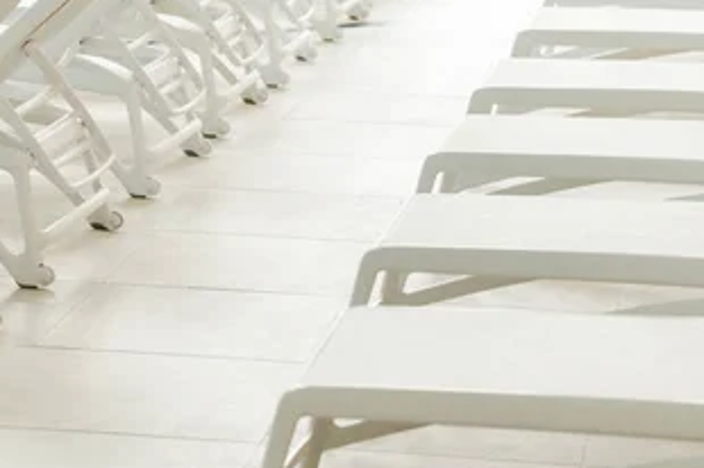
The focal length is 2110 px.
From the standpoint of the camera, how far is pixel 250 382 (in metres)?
3.92

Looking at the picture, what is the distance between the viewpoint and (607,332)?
2783 millimetres

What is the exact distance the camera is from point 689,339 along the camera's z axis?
9.03 feet

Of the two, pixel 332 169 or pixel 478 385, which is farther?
pixel 332 169

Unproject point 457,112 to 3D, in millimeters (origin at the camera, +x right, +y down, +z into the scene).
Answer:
(338, -389, 6757)

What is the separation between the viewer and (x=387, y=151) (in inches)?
240

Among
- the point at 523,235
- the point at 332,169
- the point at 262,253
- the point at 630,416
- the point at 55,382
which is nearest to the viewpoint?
the point at 630,416

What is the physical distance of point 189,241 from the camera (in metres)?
4.97

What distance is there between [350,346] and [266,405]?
110cm

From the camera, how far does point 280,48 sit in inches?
280

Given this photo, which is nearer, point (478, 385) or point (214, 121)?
point (478, 385)

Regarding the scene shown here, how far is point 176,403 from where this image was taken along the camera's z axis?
3.78 m

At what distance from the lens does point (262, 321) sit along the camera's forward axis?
432cm

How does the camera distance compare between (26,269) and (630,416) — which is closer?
(630,416)

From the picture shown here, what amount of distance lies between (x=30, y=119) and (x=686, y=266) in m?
2.51

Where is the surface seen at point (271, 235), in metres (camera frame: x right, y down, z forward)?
(-0.19, 0.00, 5.06)

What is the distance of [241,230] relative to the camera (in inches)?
201

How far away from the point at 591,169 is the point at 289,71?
3.69 meters

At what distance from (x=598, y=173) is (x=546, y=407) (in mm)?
1407

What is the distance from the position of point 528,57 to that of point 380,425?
2.46 meters

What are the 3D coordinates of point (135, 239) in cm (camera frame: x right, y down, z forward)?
(-51, 1, 498)

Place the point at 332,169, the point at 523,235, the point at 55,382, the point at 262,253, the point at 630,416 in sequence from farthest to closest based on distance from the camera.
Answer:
the point at 332,169 → the point at 262,253 → the point at 55,382 → the point at 523,235 → the point at 630,416

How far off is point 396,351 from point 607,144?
1442 mm
